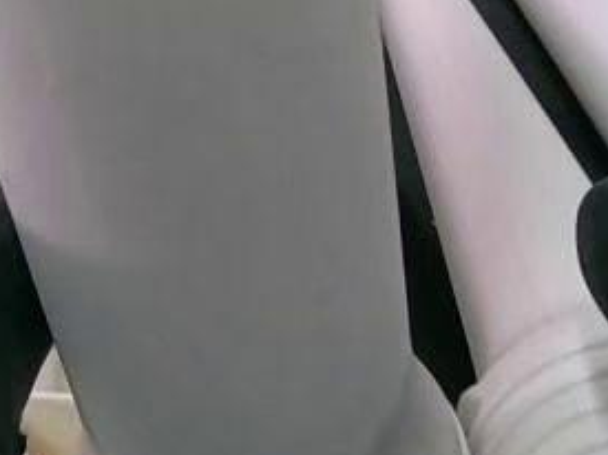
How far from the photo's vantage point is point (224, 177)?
7.1 centimetres

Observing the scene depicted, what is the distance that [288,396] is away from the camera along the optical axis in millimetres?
85

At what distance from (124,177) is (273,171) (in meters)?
0.012

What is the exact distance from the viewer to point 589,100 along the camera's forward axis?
21.1 cm

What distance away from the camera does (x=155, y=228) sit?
7.2 cm

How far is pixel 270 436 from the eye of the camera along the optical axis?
8.7 cm

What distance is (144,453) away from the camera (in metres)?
0.089

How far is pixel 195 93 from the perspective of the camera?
0.220 ft

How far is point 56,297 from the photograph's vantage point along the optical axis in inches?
3.14

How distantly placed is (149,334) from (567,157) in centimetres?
11.5

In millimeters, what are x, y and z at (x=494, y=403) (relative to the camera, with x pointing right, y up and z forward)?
(24, -22, 118)

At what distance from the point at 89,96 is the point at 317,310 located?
0.095 ft

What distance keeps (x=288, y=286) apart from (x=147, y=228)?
0.014 meters

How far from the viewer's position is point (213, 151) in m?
0.070

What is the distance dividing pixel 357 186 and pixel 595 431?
46 millimetres

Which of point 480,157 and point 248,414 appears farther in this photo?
point 480,157

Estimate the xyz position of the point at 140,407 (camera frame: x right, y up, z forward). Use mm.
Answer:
(-15, -17, 86)

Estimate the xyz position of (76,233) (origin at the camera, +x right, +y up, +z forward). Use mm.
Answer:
(-19, 0, 74)

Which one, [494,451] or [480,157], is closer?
[494,451]
